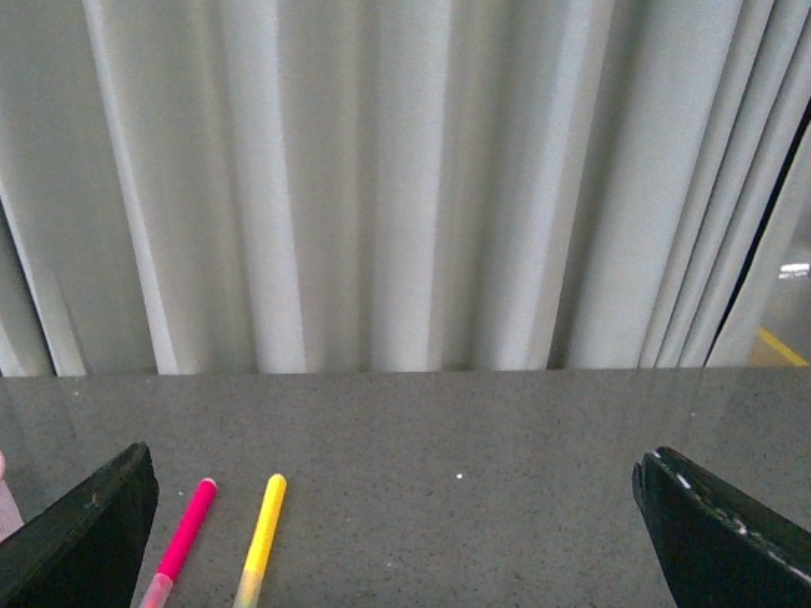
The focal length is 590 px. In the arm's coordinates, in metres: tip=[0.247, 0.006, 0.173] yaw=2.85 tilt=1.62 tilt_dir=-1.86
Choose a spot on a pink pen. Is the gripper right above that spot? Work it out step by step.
Pink pen: pixel (176, 549)
Going straight down, the gripper lands: below the image
Gap right in the image: about -0.137 m
Gap up in the image: about 0.231 m
Image right, in the arm's axes = (cos(yaw), sin(yaw)) = (cos(2.85), sin(2.85)) = (-0.958, 0.287)
Image up, in the arm's axes = (-sin(yaw), cos(yaw)) = (-0.287, -0.958)
Move = gap right * image right + gap up * image up = -0.137 * (-0.958, 0.287) + 0.231 * (-0.287, -0.958) = (0.065, -0.261) m
Goal = tip + move = (0.247, 0.006) + (0.065, -0.261) = (0.312, -0.255) m
Distance to move = sqrt(0.065^2 + (-0.261)^2) = 0.269 m
Lined up (within 0.02 m)? 0.269 >= 0.02, so no
